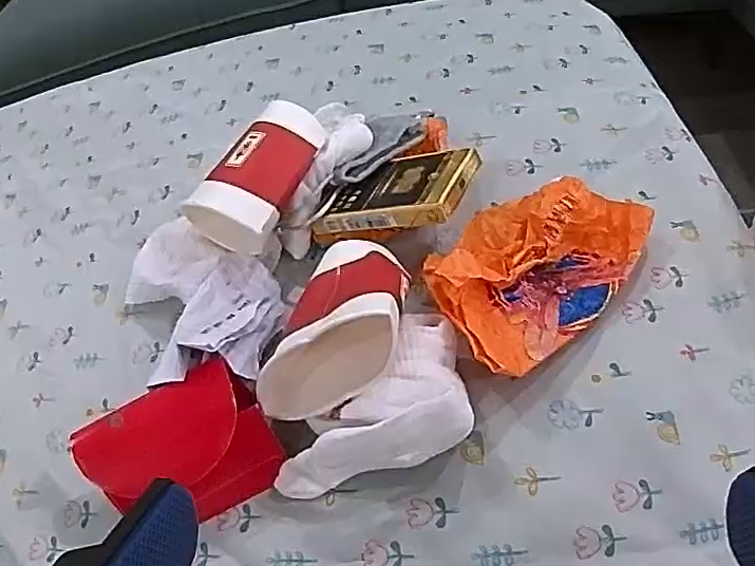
To tow the orange plastic bag at pixel (540, 271) toward the nearer side edge of the picture, do you pull it left?
no
Sharing only one half of the picture, left or right, which half would mostly show the red paper box at pixel (181, 451)?
left
